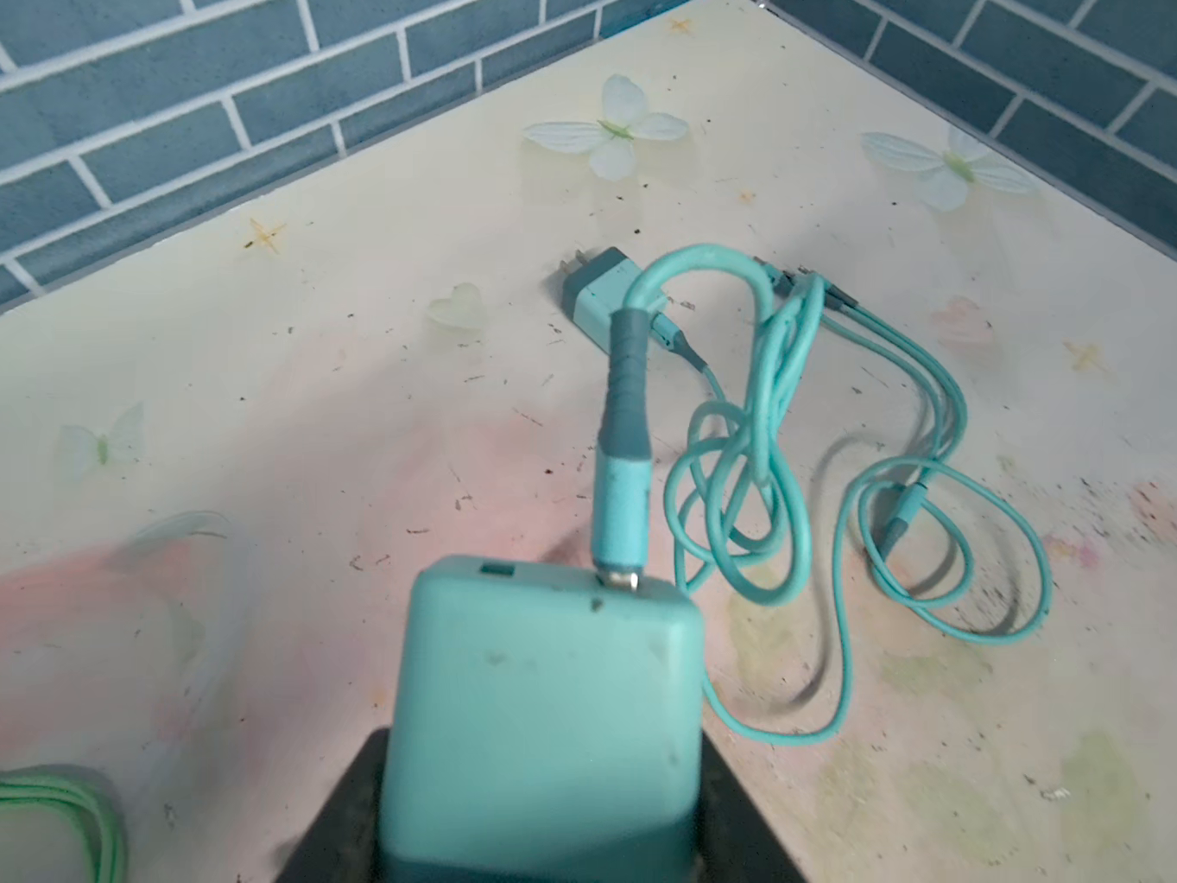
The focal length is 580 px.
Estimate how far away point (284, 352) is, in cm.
32.6
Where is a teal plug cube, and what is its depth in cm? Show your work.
Location: (542, 769)
Edges: (394, 716), (701, 738)
Size in the image = sqrt((701 - 394)^2 + (738 - 716)^2) = 308 px
Real size ≈ 3.9 cm
Distance = focal length * real size / size in the image = 580 * 3.9 / 308 = 7.3 cm
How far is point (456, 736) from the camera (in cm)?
7.3
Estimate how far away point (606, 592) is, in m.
0.077
